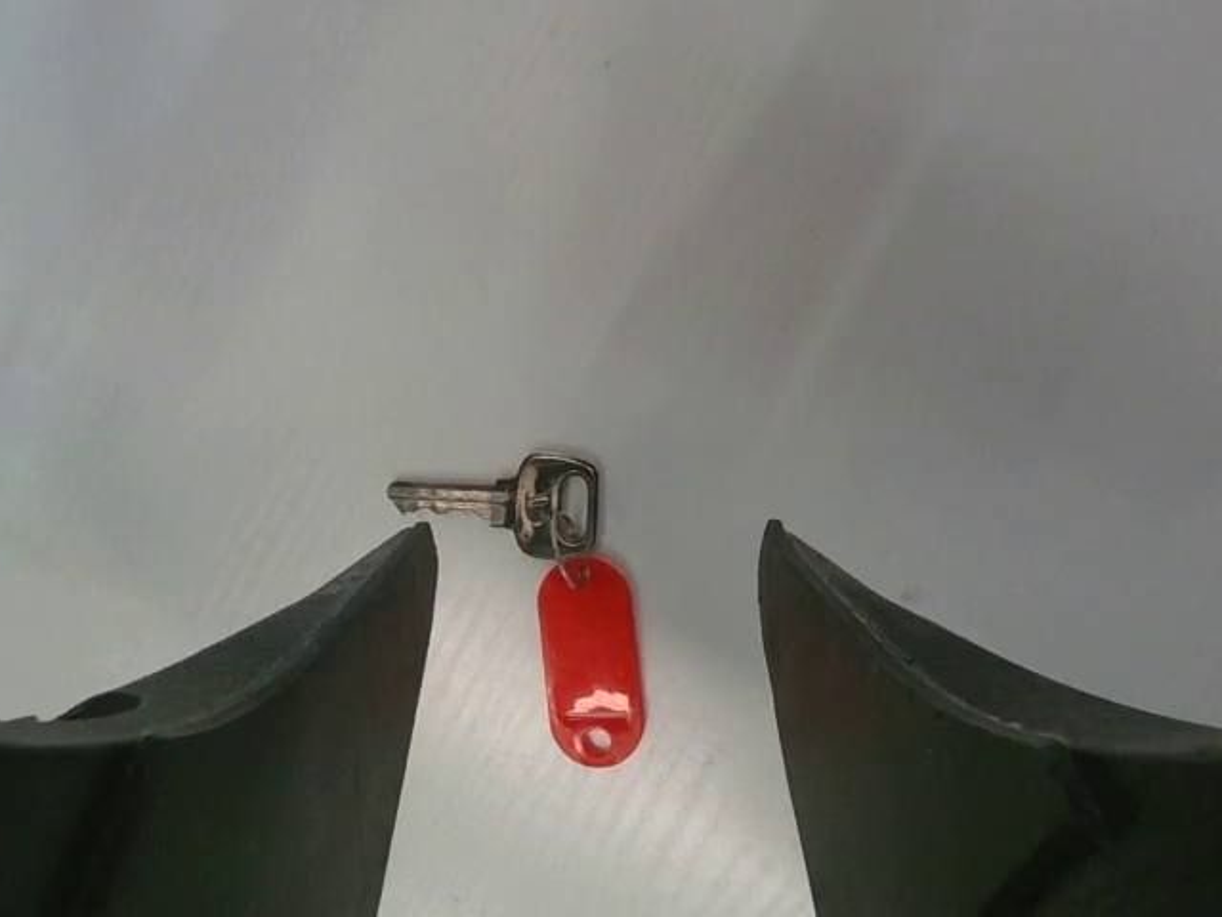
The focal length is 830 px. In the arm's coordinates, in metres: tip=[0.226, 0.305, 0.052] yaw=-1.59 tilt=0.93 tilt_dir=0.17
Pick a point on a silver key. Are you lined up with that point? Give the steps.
Silver key: at (526, 505)
Going straight down, the gripper lands at: (640, 533)
Offset right in the picture ≈ -0.027 m
Offset up in the picture ≈ 0.006 m
Picture right, in the arm's axes = (cos(yaw), sin(yaw)) = (cos(-1.59), sin(-1.59)) = (-0.019, -1.000)
Picture up, in the arm's axes = (-sin(yaw), cos(yaw)) = (1.000, -0.019)
Move = offset right × picture right + offset up × picture up = -0.027 × (-0.019, -1.000) + 0.006 × (1.000, -0.019) = (0.007, 0.027) m
New position = tip + move = (0.226, 0.305) + (0.007, 0.027) = (0.233, 0.332) m
Distance to move = √(0.007² + 0.027²) = 0.028 m
Lined up (within 0.02 m)? 0.028 ≥ 0.02, so no
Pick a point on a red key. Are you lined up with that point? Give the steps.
Red key: at (587, 612)
Going straight down, the gripper lands at: (640, 533)
Offset right in the picture ≈ -0.013 m
Offset up in the picture ≈ -0.018 m
Picture right, in the arm's axes = (cos(yaw), sin(yaw)) = (cos(-1.59), sin(-1.59)) = (-0.019, -1.000)
Picture up, in the arm's axes = (-sin(yaw), cos(yaw)) = (1.000, -0.019)
Move = offset right × picture right + offset up × picture up = -0.013 × (-0.019, -1.000) + (-0.018) × (1.000, -0.019) = (-0.018, 0.013) m
New position = tip + move = (0.226, 0.305) + (-0.018, 0.013) = (0.208, 0.318) m
Distance to move = √((-0.018)² + 0.013²) = 0.022 m
Lined up (within 0.02 m)? 0.022 ≥ 0.02, so no
